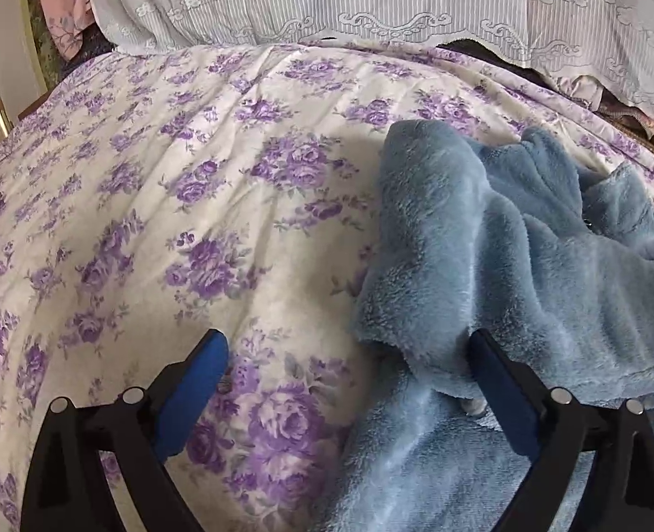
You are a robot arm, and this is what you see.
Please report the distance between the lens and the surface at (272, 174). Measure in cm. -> 19.4 cm
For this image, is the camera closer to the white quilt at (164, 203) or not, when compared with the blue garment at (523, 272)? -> no
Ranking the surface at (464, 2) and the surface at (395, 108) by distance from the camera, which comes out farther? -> the surface at (464, 2)
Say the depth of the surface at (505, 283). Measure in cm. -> 10.9 cm
